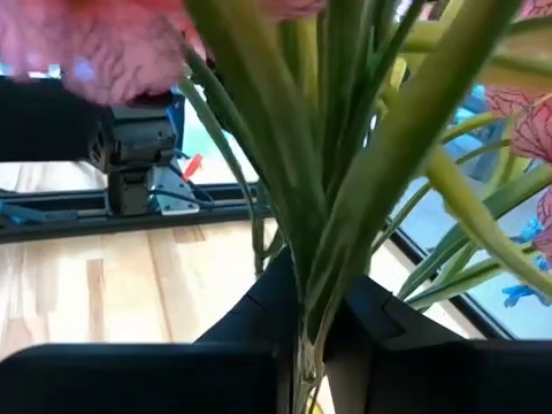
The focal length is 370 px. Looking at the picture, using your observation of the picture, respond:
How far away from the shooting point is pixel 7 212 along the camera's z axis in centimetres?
41.9

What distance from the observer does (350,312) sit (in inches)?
2.75

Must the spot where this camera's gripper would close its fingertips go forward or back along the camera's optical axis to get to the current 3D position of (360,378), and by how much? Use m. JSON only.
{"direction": "back", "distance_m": 0.044}

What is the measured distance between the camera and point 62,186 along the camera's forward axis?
0.529m

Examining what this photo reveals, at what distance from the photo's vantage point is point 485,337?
0.448 metres

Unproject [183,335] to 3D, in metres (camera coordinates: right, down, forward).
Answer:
(-0.092, 0.127, 0.370)

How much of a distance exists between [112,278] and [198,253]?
0.105 m

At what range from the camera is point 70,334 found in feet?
1.138

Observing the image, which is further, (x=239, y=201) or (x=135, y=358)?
(x=239, y=201)

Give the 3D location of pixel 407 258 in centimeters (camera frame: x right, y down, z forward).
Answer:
(19.3, 7.5, 54.6)

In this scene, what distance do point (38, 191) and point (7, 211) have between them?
0.094 metres

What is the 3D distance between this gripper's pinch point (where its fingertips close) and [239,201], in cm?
44.9

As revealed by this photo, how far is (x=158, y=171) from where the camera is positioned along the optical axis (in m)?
0.499

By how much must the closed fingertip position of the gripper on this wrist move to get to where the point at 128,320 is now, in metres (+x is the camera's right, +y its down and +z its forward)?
(-0.158, 0.095, 0.263)

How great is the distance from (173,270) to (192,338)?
98 mm

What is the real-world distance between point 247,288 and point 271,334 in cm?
38.8

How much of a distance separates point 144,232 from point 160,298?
114 mm

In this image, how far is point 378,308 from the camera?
6.9cm

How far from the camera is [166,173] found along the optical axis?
20.08 inches

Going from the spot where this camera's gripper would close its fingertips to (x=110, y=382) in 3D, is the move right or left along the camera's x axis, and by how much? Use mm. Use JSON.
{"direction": "left", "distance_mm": 26}

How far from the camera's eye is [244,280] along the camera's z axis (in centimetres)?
45.0

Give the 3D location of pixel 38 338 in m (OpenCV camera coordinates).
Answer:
(-0.215, 0.119, 0.336)

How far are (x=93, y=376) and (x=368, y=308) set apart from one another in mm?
49

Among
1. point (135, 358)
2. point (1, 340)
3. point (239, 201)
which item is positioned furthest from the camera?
point (239, 201)

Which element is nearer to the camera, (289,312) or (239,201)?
(289,312)

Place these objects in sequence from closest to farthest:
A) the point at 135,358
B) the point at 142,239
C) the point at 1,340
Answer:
the point at 135,358 < the point at 1,340 < the point at 142,239

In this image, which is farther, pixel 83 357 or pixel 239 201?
pixel 239 201
